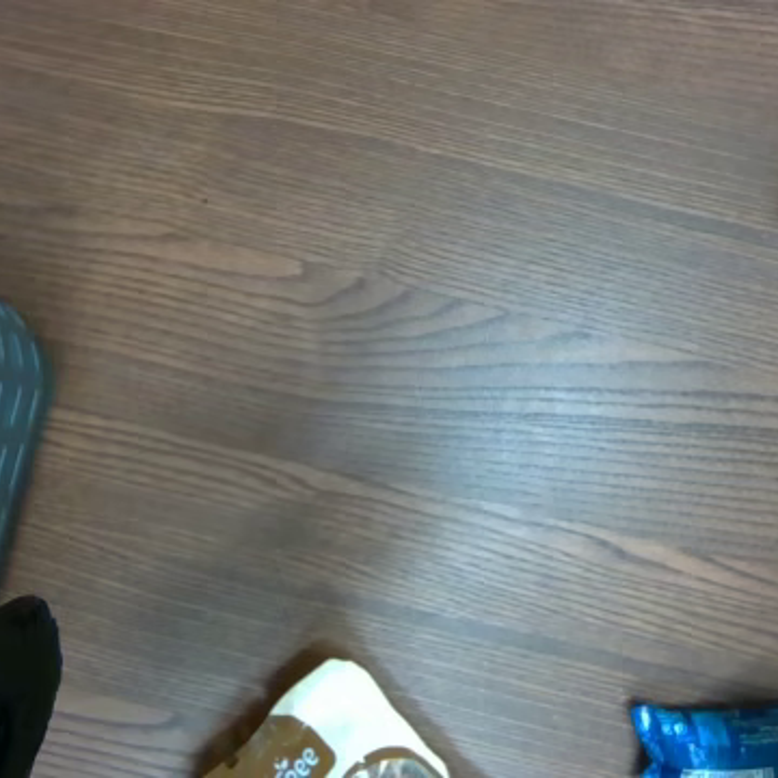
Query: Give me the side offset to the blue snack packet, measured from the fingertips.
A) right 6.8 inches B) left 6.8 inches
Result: A
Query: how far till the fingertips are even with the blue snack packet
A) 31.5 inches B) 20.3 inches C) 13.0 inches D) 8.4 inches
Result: D
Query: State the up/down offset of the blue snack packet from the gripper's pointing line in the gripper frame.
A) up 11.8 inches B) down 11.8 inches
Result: B
